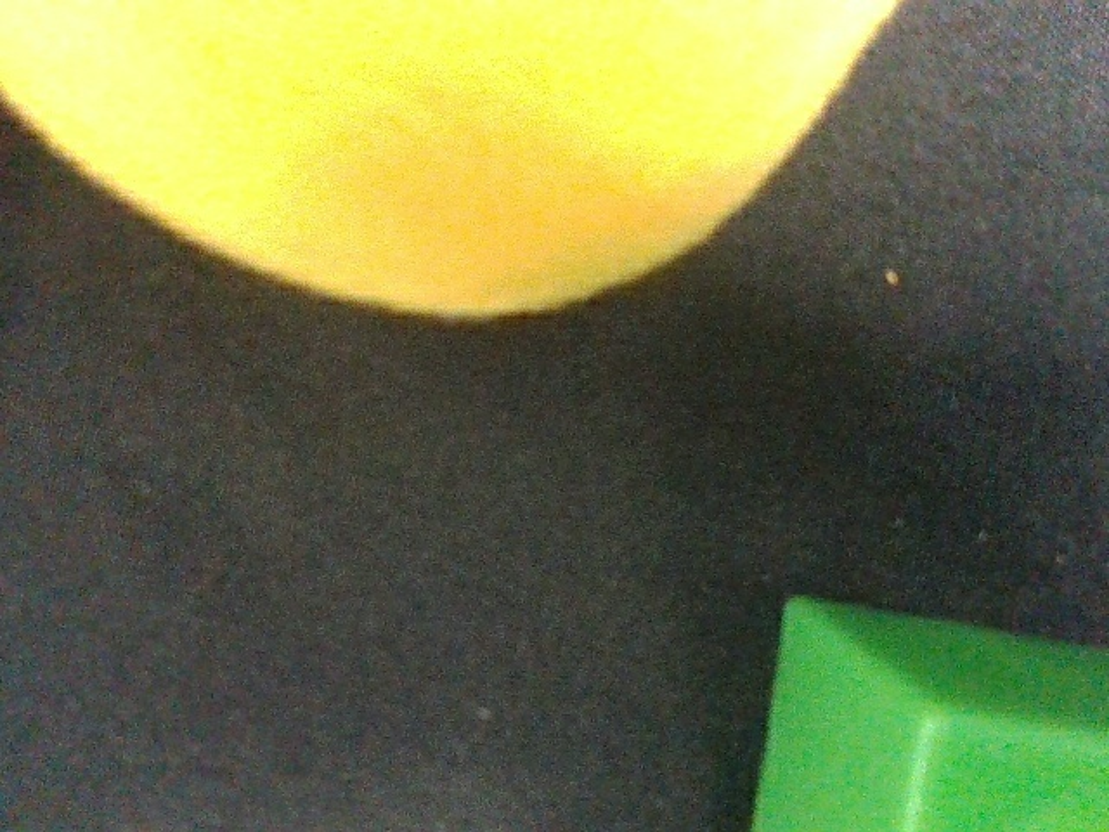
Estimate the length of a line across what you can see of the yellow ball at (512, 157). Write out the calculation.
True span ≈ 4.2 cm
Edges: (70, 157), (784, 157)
Span in the image = 784 - 70 = 714 px
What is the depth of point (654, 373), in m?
0.096
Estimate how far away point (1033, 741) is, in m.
0.066
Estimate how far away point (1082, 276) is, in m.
0.096
